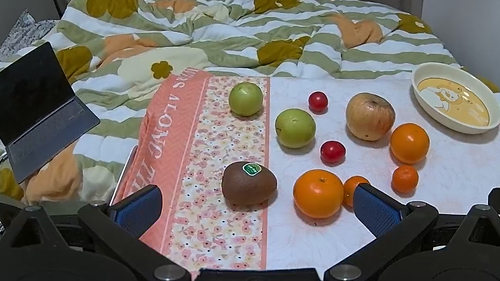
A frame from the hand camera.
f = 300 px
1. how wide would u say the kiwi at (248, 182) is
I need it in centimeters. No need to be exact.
6
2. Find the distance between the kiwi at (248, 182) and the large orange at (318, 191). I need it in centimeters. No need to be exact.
8
